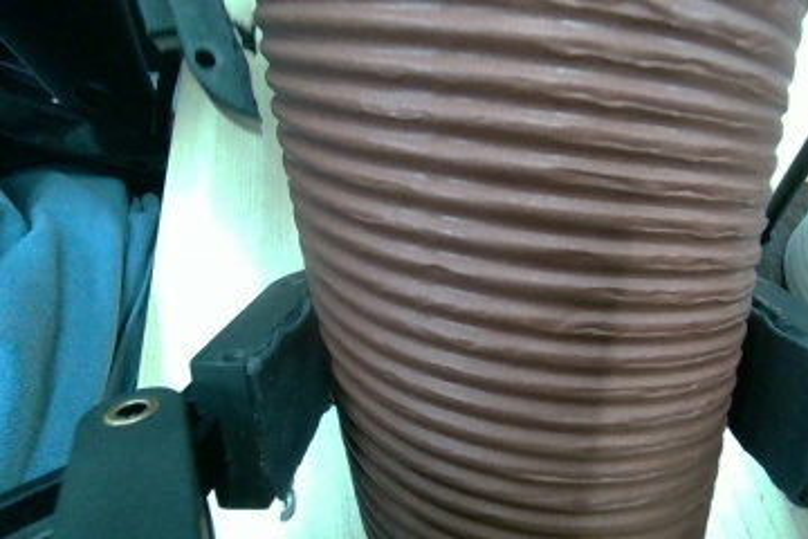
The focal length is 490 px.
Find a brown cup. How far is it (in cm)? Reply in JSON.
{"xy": [530, 140], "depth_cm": 4.7}
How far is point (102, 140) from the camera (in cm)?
29.2
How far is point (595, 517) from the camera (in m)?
0.062
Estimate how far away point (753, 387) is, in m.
0.078
